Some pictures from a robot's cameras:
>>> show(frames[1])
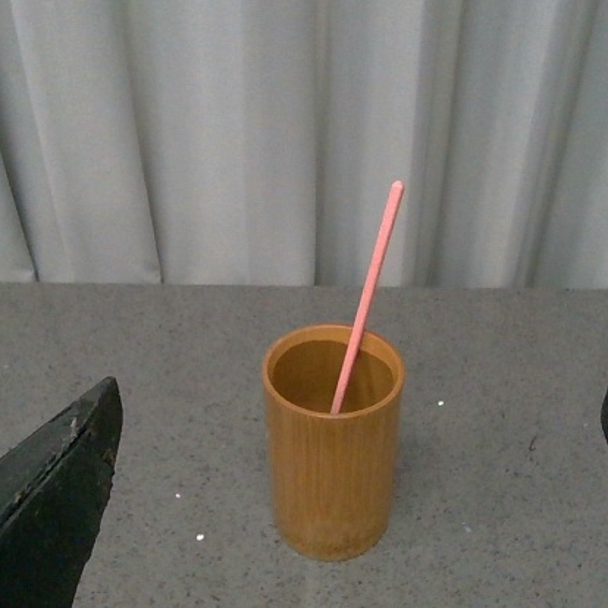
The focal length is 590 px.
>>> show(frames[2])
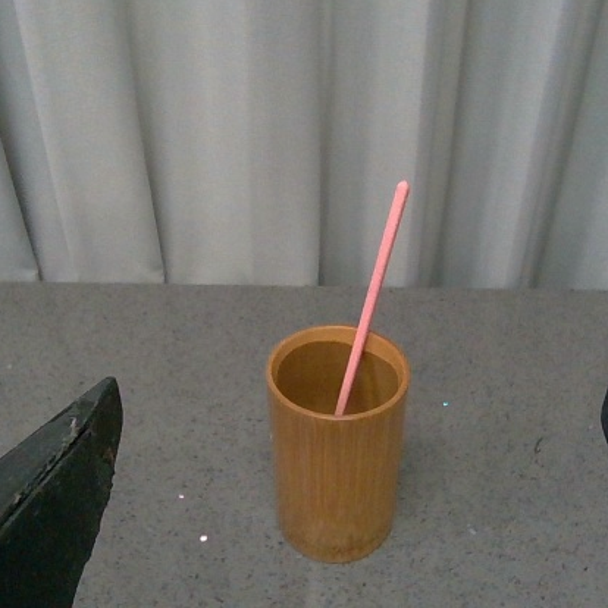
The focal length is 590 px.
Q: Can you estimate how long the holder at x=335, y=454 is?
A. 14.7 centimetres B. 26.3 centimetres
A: A.
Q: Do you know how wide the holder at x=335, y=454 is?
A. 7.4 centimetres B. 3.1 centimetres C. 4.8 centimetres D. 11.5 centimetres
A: A.
